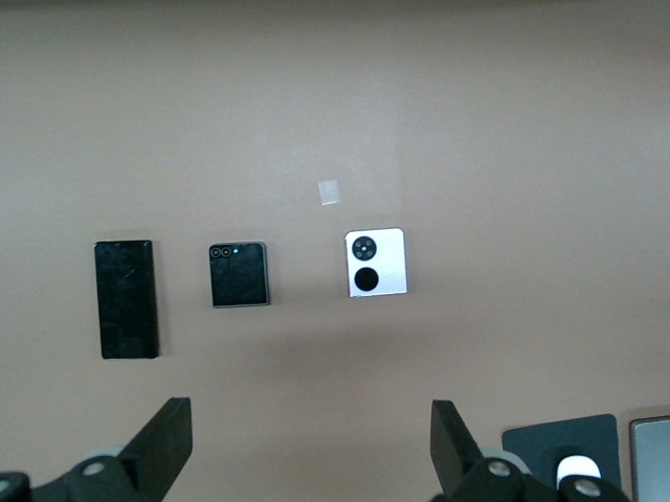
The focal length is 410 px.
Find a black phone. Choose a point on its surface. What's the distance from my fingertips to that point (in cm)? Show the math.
Where the fingertips would meet: at (312, 408), depth ~ 16.4 cm
Black phone: at (124, 261), depth ~ 52.3 cm
Ahead = object depth - fingertip depth = 52.3 - 16.4 = 35.9 cm
Right of the fingertips ~ -26.7 cm
Down from the fingertips ~ -5.4 cm
Total distance = sqrt(ahead**2 + right**2 + down**2) = sqrt(35.9**2 + (-26.7)**2 + (-5.4)**2) = 45.1 cm
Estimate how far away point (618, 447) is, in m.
0.554
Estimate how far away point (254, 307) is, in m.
0.537
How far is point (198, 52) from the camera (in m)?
0.506
